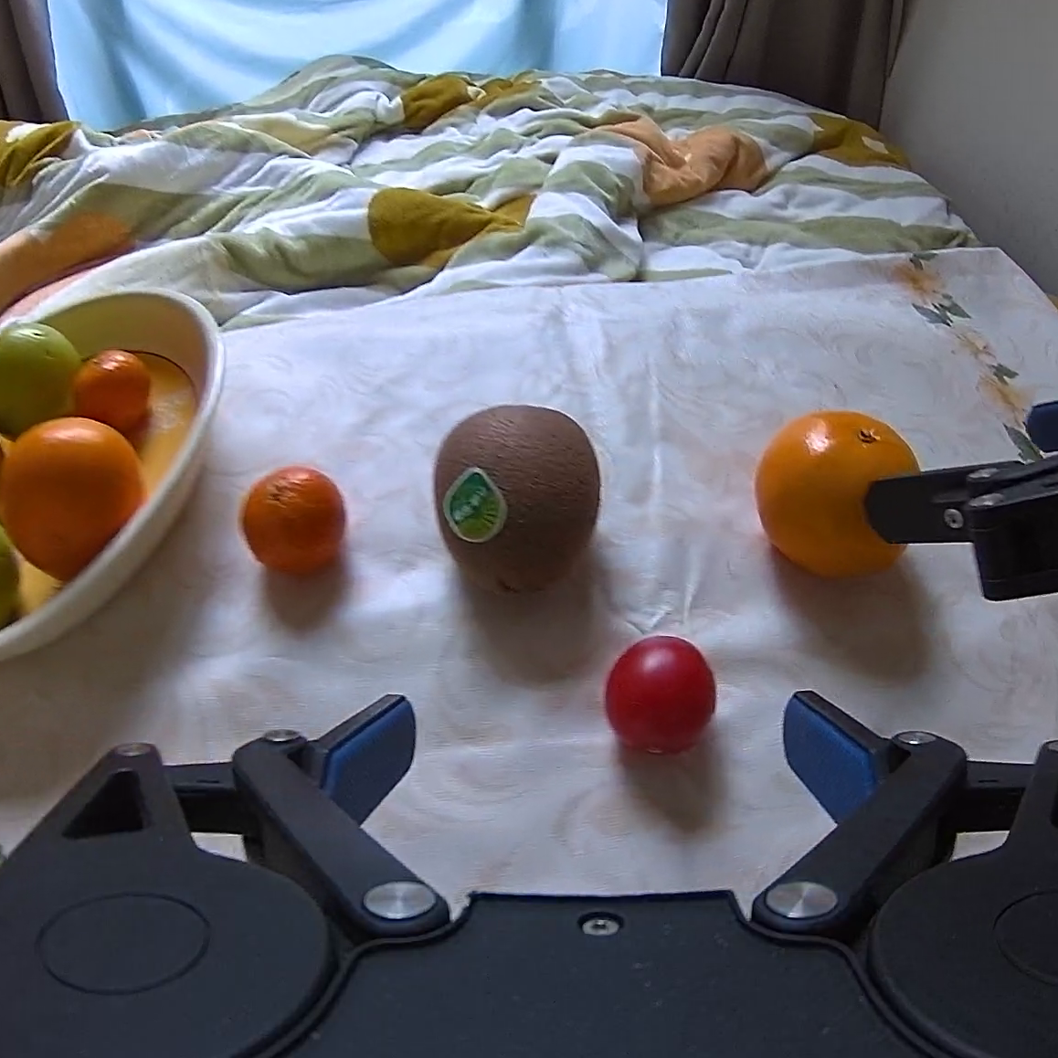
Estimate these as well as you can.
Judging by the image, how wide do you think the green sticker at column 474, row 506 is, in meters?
The green sticker at column 474, row 506: about 0.018 m.
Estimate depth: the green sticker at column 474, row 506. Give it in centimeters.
Somewhere near 18.9 cm.
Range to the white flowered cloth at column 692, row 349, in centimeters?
The white flowered cloth at column 692, row 349 sits about 28.4 cm away.
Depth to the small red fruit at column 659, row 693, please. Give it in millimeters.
It's roughly 173 mm from the lens.
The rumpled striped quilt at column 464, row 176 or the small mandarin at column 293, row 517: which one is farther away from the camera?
I'd go with the rumpled striped quilt.
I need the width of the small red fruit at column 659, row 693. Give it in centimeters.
roughly 3.0 cm
